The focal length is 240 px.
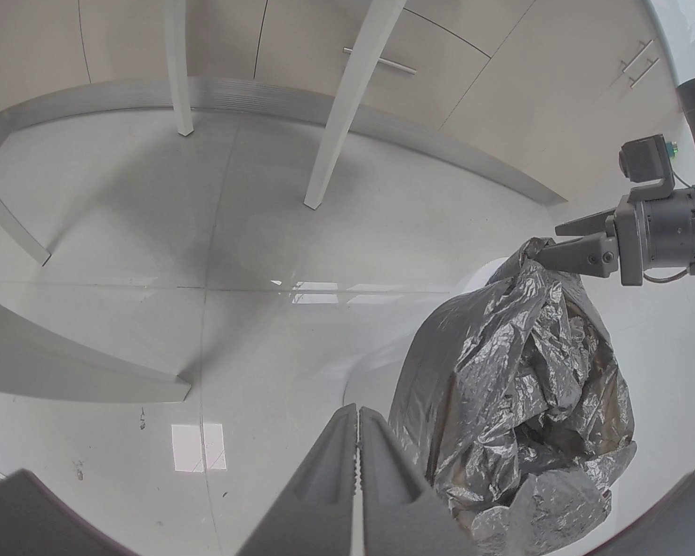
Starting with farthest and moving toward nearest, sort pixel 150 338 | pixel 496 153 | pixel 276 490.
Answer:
1. pixel 496 153
2. pixel 150 338
3. pixel 276 490

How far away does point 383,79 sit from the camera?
42.8cm

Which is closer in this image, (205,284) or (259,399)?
(259,399)

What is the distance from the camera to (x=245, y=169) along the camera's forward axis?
438 millimetres

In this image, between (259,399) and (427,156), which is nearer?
(259,399)

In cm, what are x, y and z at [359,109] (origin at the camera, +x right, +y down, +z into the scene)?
(2.7, -43.0, 54.9)

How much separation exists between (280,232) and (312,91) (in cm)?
32.3

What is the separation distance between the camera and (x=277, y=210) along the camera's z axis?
42.1 centimetres

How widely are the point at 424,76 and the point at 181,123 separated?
51.9 centimetres

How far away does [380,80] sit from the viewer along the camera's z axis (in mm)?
430

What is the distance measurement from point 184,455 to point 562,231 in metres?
0.520

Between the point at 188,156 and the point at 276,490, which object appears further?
the point at 188,156

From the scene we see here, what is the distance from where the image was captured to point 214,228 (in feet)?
1.206

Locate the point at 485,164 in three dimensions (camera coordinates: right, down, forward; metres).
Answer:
(0.477, -0.399, 0.728)

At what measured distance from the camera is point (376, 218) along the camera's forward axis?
0.493m

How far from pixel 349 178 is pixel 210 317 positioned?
1.303ft

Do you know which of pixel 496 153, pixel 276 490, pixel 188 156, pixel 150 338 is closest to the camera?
pixel 276 490

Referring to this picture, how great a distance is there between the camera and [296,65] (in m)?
0.383

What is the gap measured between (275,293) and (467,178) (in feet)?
2.357

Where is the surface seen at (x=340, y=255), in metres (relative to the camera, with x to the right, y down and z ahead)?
(-0.012, -0.040, 0.426)

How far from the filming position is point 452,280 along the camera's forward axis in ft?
1.622

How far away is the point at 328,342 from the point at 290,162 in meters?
0.378

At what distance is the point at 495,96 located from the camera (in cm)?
44.8
